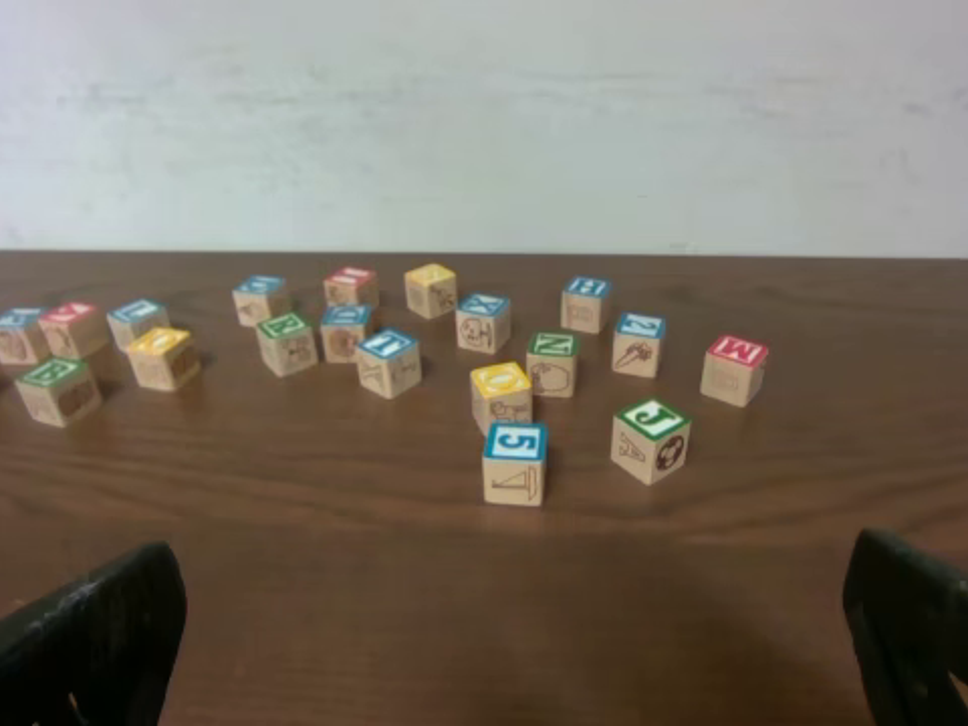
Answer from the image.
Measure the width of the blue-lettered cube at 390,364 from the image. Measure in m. 0.040 meters
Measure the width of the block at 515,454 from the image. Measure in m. 0.031 meters
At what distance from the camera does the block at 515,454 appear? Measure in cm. 32.6 centimeters
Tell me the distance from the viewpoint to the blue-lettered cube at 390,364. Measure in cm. 41.0 centimeters
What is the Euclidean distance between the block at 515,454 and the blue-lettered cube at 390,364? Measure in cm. 12.2 centimeters
